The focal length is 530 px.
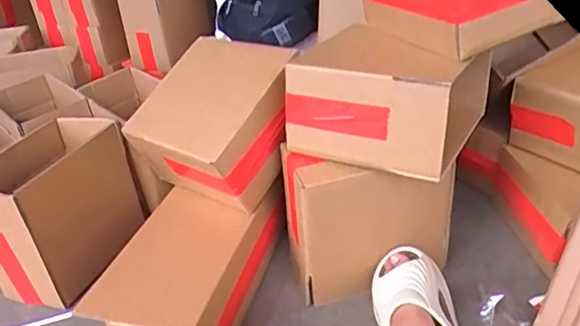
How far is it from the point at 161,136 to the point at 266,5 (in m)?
0.505

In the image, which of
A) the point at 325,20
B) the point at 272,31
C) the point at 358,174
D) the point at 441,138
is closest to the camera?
the point at 441,138

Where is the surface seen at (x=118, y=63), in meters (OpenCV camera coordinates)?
(-0.620, -0.361, 1.912)

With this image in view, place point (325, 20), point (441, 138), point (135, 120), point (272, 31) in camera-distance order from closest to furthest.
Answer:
point (441, 138), point (135, 120), point (325, 20), point (272, 31)

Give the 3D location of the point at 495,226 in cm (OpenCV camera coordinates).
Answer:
(39.6, 12.1, 102.0)

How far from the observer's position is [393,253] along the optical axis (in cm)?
87.7

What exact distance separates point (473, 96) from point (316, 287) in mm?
403

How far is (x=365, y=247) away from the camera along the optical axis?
0.875 meters

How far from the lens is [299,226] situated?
841 mm

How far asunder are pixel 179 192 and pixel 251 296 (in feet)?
0.772

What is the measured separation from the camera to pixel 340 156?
2.652 ft

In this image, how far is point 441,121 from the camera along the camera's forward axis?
704mm

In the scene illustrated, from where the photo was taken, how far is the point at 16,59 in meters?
1.662

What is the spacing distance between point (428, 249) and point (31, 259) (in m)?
0.686

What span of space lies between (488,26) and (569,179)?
1.070 feet

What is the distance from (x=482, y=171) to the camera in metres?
1.089

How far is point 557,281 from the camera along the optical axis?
0.749 meters

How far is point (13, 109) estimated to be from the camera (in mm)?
1376

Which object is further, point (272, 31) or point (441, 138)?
point (272, 31)

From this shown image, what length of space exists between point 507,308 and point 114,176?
745mm

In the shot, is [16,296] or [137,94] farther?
[137,94]

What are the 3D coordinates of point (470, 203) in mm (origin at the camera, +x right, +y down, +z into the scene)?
(365, 82, 1071)

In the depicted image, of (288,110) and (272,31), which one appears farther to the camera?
(272,31)
